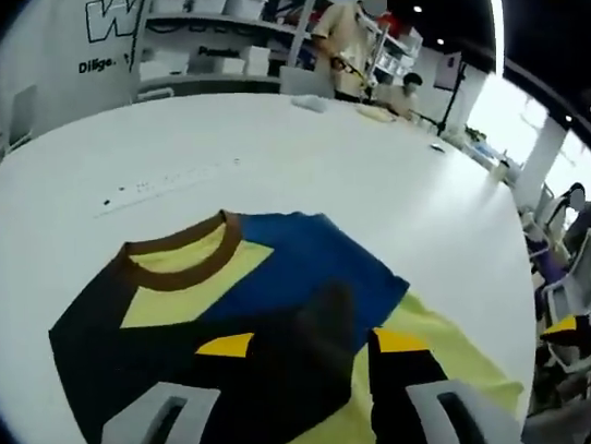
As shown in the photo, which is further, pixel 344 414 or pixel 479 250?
pixel 479 250

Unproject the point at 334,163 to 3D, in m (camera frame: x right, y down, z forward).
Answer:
(0.078, -0.120, 0.455)

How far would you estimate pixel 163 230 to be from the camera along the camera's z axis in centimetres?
22.6

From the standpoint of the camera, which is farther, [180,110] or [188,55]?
[188,55]

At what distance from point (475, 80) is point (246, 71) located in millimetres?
4781

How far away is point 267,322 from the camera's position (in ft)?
0.569

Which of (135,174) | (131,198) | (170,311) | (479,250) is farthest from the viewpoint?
(479,250)

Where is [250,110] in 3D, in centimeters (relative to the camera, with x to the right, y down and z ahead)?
(-14.0, -33.7, 63.7)

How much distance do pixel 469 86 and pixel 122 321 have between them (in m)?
5.813

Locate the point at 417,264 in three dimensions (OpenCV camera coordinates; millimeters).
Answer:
(160, 56, 273)

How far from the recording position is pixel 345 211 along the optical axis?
12.93 inches

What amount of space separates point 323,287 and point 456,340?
0.551 feet

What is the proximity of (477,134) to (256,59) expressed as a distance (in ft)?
11.067

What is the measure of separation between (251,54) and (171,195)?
2134 millimetres

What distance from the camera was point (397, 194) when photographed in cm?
41.8

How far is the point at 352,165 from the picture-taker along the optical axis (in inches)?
18.55

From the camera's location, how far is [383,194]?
1.312ft

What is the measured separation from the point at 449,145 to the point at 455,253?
141.1 centimetres

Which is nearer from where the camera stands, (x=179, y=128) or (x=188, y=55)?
(x=179, y=128)

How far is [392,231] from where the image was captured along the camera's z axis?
317 mm

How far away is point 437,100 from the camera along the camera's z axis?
143.57 inches

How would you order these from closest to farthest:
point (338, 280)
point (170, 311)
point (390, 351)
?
point (390, 351), point (170, 311), point (338, 280)

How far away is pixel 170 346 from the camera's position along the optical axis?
0.137 meters
